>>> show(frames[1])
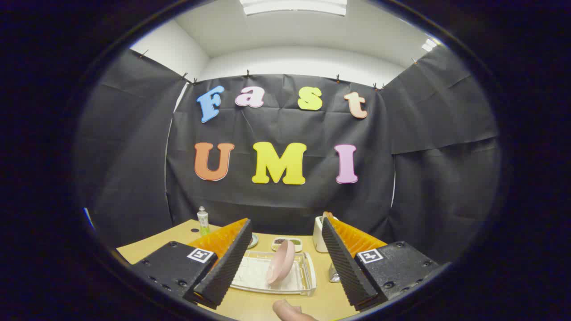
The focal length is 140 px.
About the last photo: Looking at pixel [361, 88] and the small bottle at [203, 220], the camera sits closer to the small bottle at [203, 220].
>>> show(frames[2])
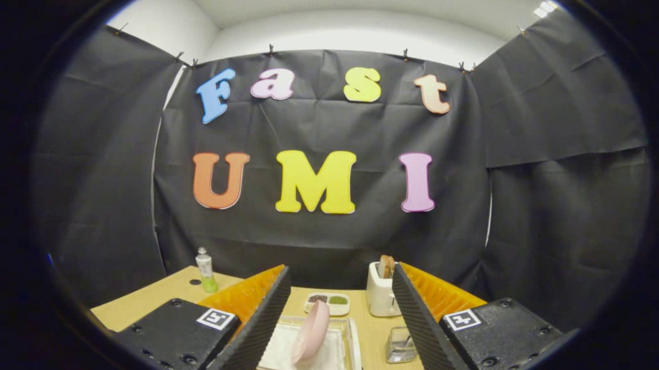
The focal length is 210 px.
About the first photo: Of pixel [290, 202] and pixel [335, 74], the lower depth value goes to pixel [290, 202].
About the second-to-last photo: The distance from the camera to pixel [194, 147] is 0.877 m.
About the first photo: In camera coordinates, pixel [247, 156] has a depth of 0.913 m.
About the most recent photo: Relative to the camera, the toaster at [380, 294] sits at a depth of 0.539 m.
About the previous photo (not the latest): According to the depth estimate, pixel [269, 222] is 0.882 m from the camera.
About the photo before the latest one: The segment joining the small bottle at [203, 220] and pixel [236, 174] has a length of 0.414 m.
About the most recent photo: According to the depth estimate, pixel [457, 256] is 0.844 m from the camera.
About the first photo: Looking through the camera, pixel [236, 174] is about 0.896 m away.
